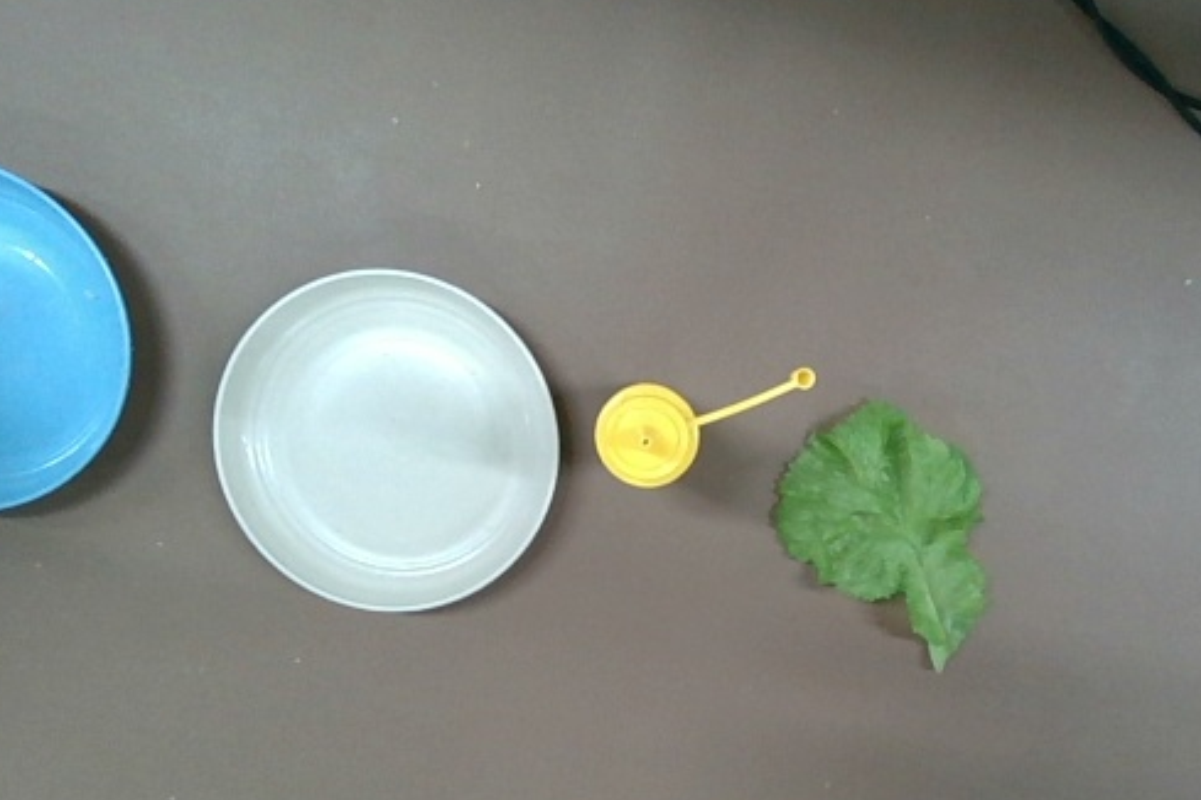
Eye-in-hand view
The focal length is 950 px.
> Please compute the straight-line distance between the blue plate at (25, 310) and the green lettuce leaf at (882, 499).
Just about 51.4cm.
> Let me know whether the green lettuce leaf at (882, 499) exceeds 6cm in width.
Yes.
> Camera-to-green lettuce leaf at (882, 499) range?
It's roughly 57.8cm from the lens.
